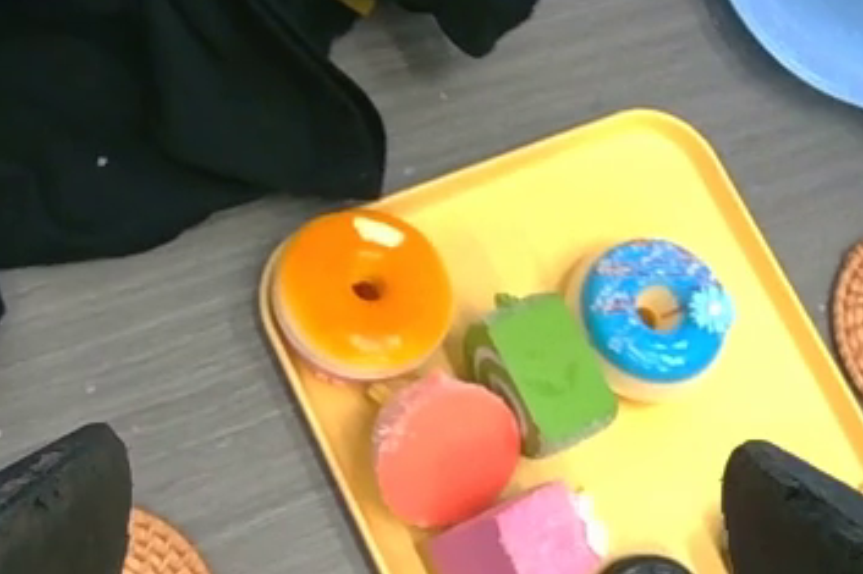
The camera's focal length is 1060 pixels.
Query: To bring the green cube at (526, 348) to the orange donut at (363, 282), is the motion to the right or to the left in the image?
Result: left
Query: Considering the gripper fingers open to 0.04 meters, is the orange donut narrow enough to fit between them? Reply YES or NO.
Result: NO
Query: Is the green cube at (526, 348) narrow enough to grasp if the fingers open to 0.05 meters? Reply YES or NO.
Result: YES
